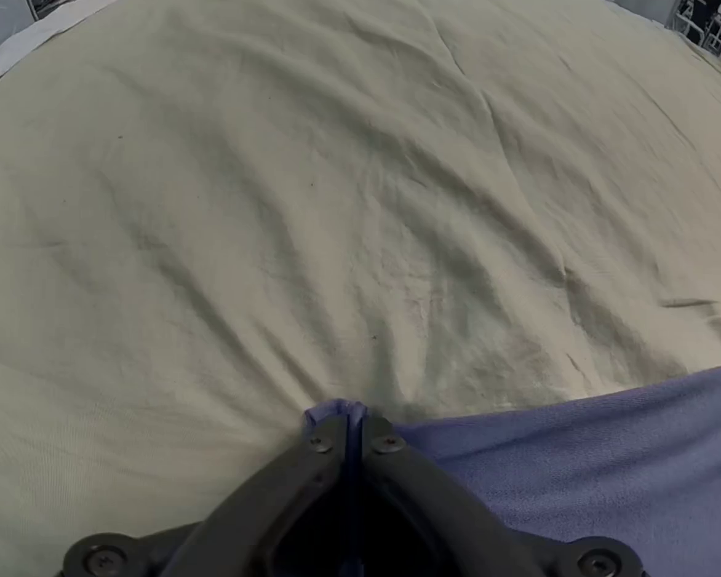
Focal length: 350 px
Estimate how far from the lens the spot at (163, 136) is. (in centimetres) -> Relative to the camera, the spot at (163, 136) sits at a depth of 15.5 cm.
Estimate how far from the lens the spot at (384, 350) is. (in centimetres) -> Relative to the camera, the spot at (384, 350) sits at a depth of 12.8 cm.
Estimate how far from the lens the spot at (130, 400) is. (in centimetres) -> Relative to the camera, the spot at (130, 400) sits at a depth of 11.7 cm.
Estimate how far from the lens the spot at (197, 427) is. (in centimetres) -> Relative to the camera, the spot at (197, 427) sits at a depth of 11.8 cm.
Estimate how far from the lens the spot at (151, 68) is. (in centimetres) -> Relative to the camera, the spot at (151, 68) sits at a depth of 19.5 cm.
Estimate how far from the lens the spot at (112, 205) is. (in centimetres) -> Relative to the camera, the spot at (112, 205) sits at a depth of 13.8 cm.
